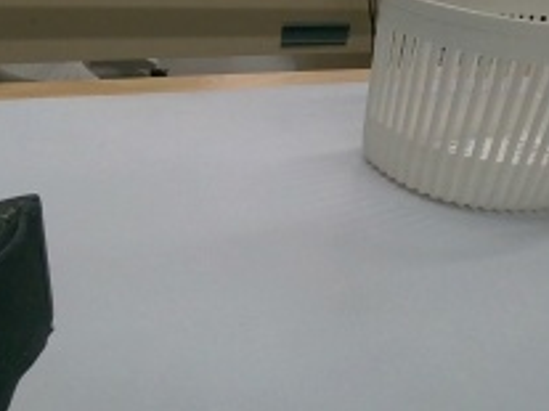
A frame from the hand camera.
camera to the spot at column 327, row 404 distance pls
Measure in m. ~0.19 m
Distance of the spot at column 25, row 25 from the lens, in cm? ~129 cm
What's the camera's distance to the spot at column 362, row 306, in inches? ~9 in
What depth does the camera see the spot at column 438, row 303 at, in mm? ~239 mm
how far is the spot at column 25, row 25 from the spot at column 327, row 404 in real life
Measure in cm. ~135 cm
